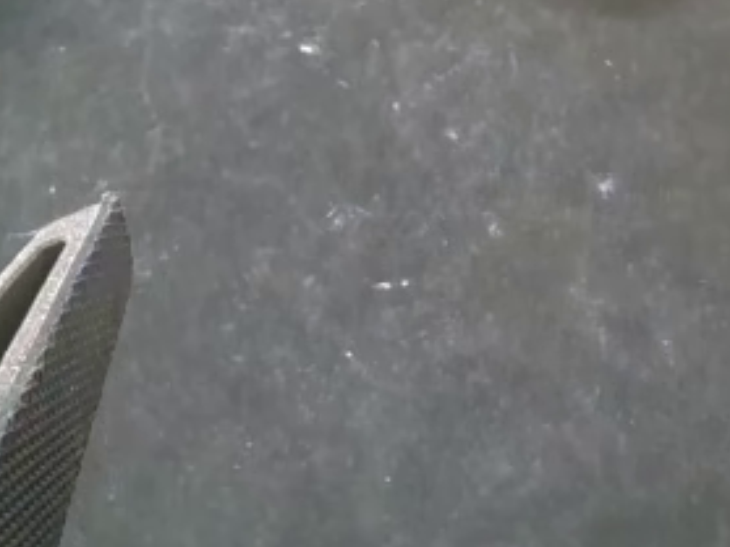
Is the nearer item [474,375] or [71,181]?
[474,375]

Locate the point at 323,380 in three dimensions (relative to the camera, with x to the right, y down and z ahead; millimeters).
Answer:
(-12, 31, 245)

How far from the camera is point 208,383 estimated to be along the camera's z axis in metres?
0.250

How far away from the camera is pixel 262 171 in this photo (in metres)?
0.284

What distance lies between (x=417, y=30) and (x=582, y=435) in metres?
0.155

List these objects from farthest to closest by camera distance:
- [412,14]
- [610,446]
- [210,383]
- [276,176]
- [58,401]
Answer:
1. [412,14]
2. [276,176]
3. [210,383]
4. [610,446]
5. [58,401]

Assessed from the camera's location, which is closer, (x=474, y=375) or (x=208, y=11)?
(x=474, y=375)

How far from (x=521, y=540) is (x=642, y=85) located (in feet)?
0.500

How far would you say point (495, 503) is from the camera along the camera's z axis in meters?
0.221

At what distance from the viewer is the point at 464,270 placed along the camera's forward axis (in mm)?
255

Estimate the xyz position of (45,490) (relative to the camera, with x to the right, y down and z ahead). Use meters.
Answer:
(-0.036, 0.024, 0.096)

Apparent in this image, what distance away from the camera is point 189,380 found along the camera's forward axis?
0.825ft

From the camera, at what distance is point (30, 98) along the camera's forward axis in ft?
1.039

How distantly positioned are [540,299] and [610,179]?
0.047 metres

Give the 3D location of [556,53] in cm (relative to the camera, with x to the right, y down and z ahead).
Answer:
(6.5, -7.5, 28.8)

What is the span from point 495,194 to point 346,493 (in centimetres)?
10.2

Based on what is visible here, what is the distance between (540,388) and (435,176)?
7.8 centimetres

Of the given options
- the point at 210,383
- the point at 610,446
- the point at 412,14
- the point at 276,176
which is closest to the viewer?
the point at 610,446

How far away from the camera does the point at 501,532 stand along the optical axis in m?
0.217

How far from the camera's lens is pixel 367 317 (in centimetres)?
25.3

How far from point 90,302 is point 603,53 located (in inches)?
8.80

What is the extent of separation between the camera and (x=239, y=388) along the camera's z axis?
9.75 inches
